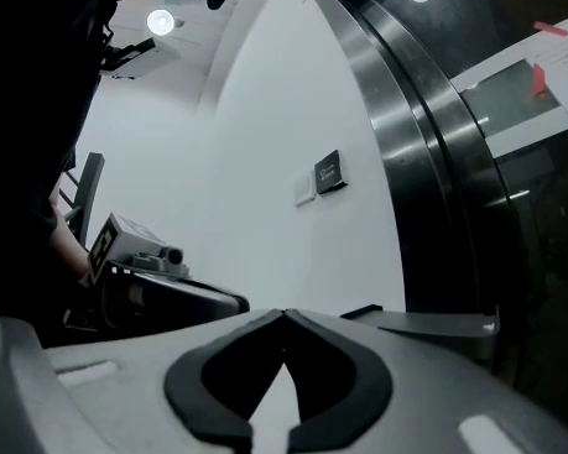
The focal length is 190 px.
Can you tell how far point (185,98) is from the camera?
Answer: 254 cm
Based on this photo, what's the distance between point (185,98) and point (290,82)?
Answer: 297 cm
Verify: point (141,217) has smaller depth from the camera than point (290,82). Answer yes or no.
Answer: no
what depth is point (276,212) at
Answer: 63 cm
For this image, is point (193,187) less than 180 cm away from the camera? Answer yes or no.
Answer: no
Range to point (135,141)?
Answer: 201 cm
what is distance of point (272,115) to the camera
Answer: 75 cm
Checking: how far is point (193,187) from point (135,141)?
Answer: 108 cm
